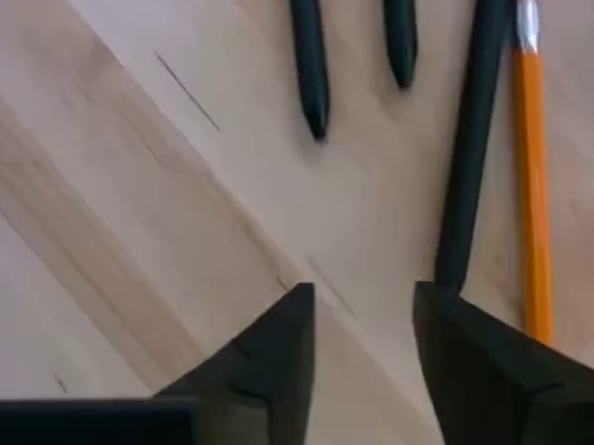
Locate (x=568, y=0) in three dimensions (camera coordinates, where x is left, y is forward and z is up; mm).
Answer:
(-81, 131, 66)

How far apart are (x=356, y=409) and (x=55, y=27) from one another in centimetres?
17.3

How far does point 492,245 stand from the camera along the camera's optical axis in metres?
0.14

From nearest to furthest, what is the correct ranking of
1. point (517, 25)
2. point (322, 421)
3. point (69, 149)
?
1. point (517, 25)
2. point (322, 421)
3. point (69, 149)

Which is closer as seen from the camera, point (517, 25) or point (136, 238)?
point (517, 25)

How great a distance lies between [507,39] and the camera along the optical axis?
13.4 cm

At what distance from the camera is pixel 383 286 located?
14.7cm

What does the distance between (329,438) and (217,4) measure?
152 millimetres

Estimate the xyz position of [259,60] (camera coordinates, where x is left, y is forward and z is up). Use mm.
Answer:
(12, 155, 54)

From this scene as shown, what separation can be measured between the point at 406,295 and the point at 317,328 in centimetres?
3.2

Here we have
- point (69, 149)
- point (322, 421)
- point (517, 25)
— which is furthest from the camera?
point (69, 149)

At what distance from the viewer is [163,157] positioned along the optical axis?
0.16 metres

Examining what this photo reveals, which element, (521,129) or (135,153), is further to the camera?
(135,153)

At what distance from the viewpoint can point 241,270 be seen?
15.8cm

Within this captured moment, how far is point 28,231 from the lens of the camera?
0.585 feet

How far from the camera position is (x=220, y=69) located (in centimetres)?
15.8

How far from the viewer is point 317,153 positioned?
5.94 inches

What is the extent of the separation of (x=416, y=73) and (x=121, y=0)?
10.7 cm

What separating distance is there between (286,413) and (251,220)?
0.10m

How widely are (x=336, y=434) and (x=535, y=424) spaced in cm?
10.7

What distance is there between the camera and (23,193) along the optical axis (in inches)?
7.03

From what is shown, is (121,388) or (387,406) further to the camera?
(121,388)

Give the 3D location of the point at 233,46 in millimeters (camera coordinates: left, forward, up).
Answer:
(21, 157, 59)
